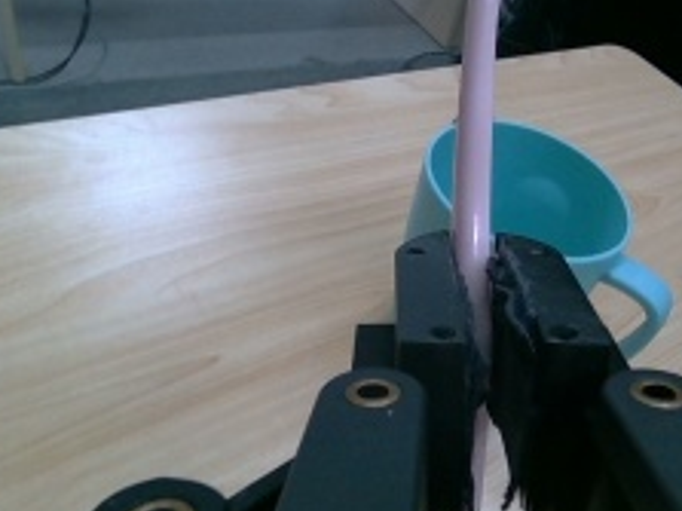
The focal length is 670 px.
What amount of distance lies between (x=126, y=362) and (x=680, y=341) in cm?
29.0

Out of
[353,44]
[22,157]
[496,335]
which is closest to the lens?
[496,335]

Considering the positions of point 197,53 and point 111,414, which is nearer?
point 111,414

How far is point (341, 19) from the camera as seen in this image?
6.473ft

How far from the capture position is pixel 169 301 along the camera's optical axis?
31.8cm

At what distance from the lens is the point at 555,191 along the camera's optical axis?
30.1cm

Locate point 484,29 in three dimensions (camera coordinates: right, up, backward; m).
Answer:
(0.023, 0.036, -0.106)

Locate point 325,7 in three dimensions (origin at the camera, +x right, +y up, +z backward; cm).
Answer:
(-4.0, 73.4, -201.2)

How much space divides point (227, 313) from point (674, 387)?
0.265 metres

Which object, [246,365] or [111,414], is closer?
[111,414]

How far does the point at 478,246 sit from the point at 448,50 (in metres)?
2.010

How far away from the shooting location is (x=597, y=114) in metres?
0.528

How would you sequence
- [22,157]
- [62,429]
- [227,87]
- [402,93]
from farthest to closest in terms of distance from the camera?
1. [227,87]
2. [402,93]
3. [22,157]
4. [62,429]

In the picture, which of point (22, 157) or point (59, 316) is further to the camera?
point (22, 157)

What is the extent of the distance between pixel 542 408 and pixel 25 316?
0.275m

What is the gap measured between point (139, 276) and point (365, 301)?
11.0cm

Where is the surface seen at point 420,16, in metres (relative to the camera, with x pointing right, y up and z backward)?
(0.252, 0.742, -2.081)

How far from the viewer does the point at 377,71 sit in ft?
5.947

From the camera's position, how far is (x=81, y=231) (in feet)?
1.121

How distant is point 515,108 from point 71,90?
4.069 ft

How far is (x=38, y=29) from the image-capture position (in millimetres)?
1640

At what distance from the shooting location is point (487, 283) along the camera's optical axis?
96mm

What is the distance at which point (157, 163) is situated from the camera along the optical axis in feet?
1.269
